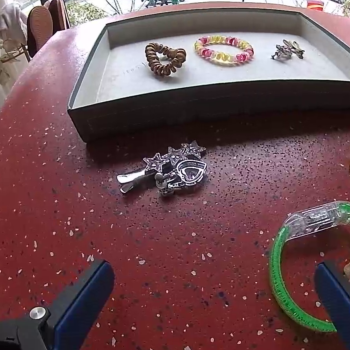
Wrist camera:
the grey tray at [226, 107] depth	175 millimeters
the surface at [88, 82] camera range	210 millimeters
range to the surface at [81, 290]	85 millimeters
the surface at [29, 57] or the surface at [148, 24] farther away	the surface at [29, 57]
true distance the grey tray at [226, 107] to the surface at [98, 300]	152 millimeters
